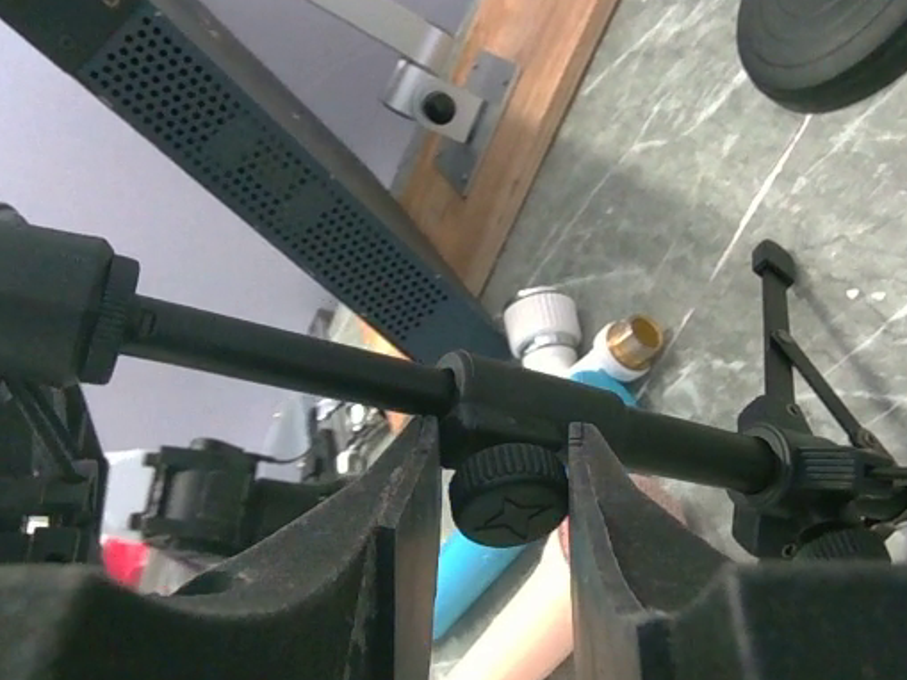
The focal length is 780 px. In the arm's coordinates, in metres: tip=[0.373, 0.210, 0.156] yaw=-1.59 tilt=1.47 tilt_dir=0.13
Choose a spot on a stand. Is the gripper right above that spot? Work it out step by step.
Stand: at (305, 360)
Spot straight below the gripper: (800, 513)
Offset right in the image ≈ -0.017 m
Offset up in the image ≈ 0.014 m
Image right, in the arm's axes = (cos(yaw), sin(yaw)) = (cos(-1.59), sin(-1.59)) = (-0.019, -1.000)
Image up, in the arm's axes = (-sin(yaw), cos(yaw)) = (1.000, -0.019)
Move = offset right × image right + offset up × image up = -0.017 × (-0.019, -1.000) + 0.014 × (1.000, -0.019) = (0.014, 0.017) m
Target = tip + move = (0.373, 0.210) + (0.014, 0.017) = (0.387, 0.227) m
Length of the move = √(0.014² + 0.017²) = 0.022 m
Lined up (within 0.02 m)? 0.022 ≥ 0.02, so no
